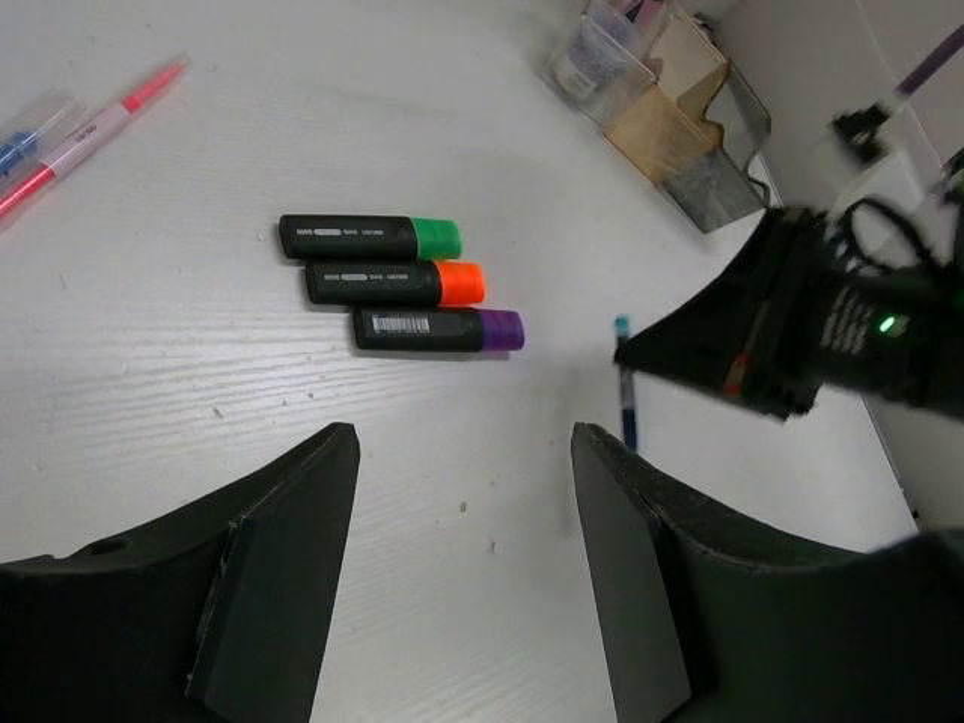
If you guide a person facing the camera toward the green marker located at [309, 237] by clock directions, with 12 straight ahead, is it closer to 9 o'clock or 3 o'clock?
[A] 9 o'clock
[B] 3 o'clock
B
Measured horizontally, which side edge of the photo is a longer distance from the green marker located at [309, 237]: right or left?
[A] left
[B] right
B
